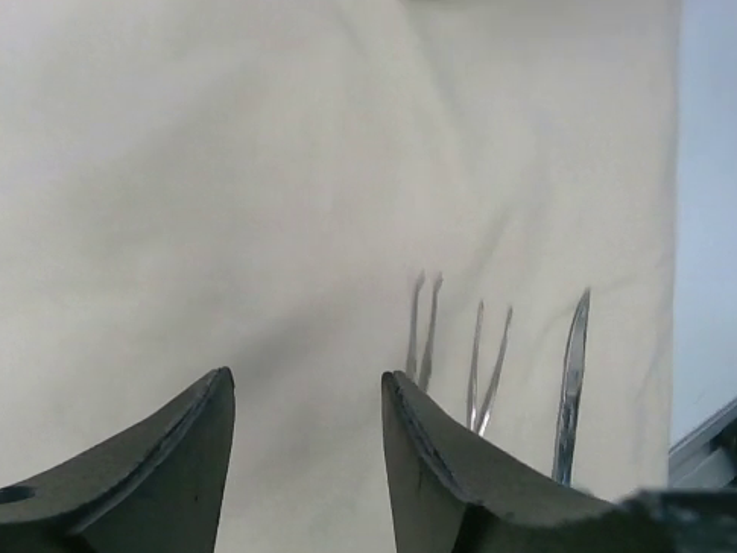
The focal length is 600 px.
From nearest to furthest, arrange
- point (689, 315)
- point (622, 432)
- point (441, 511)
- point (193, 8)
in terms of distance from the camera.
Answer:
point (441, 511), point (193, 8), point (622, 432), point (689, 315)

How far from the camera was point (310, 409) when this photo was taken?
28.4cm

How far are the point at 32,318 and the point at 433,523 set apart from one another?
0.233 meters

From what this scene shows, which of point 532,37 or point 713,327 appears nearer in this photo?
point 532,37

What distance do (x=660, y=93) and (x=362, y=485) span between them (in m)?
0.280

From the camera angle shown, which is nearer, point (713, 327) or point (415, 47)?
point (415, 47)

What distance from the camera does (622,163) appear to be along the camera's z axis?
350 millimetres

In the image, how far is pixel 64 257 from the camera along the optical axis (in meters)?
0.256

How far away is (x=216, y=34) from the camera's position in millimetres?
284

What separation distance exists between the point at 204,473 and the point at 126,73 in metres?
0.220

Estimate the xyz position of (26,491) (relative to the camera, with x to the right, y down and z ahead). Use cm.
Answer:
(-4.3, 2.7, 7.0)

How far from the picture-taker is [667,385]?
350 mm

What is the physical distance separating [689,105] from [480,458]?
0.354 m

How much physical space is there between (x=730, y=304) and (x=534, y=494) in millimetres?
358

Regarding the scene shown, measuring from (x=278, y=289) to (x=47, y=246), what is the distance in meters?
0.104

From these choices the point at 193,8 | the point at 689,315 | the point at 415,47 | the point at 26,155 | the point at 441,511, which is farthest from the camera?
the point at 689,315

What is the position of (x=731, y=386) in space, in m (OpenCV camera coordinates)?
(0.218, 0.067, 0.368)

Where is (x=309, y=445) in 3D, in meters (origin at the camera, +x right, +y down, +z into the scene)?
(-0.029, 0.082, 0.282)

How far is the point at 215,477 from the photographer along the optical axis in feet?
0.398

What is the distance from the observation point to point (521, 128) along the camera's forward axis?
13.04 inches

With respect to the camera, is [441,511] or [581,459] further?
[581,459]

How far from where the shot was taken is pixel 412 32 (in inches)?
12.41

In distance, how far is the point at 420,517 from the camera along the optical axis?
0.087 m
